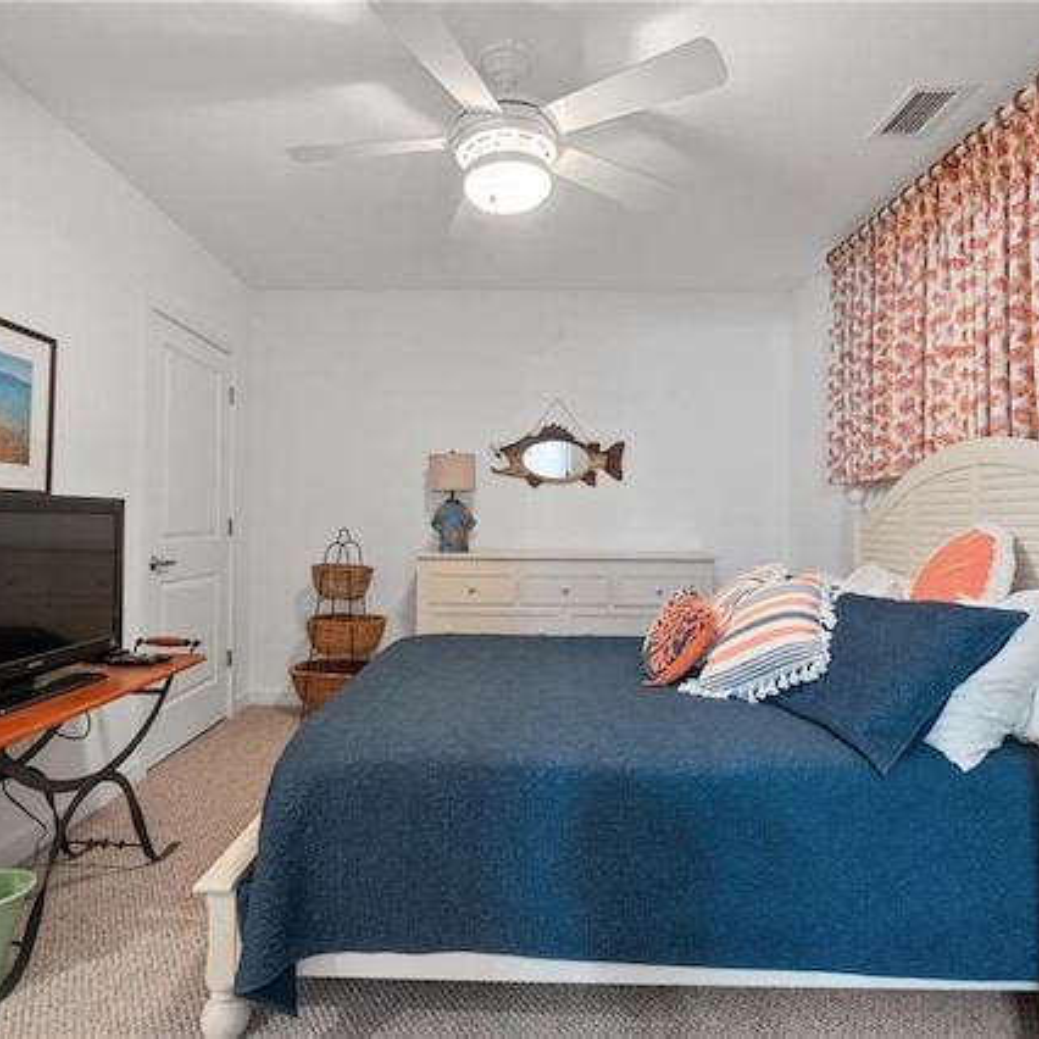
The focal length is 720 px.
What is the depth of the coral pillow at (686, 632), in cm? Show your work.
Opposite edges: (700, 593), (649, 687)
Actual size ≈ 30.7 cm
Size in pixels = √((700 − 649)² + (687 − 593)²) = 107 px
Depth = focal length × actual size / size in pixels = 720 × 30.7 / 107 = 206.6 cm
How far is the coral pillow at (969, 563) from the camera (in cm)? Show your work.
Opposite edges: (913, 578), (1014, 578)
Actual size ≈ 28.1 cm
Size in pixels = 1014 − 913 = 101 px
Depth = focal length × actual size / size in pixels = 720 × 28.1 / 101 = 200.3 cm
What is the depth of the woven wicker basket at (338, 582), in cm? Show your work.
Opposite edges: (312, 579), (370, 583)
Actual size ≈ 30.9 cm
Size in pixels = √((370 − 312)² + (583 − 579)²) = 58 px
Depth = focal length × actual size / size in pixels = 720 × 30.9 / 58 = 383.6 cm
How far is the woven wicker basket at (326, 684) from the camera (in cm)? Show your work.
Opposite edges: (293, 689), (366, 660)
Actual size ≈ 38.3 cm
Size in pixels = √((366 − 293)² + (689 − 660)²) = 79 px
Depth = focal length × actual size / size in pixels = 720 × 38.3 / 79 = 349.1 cm
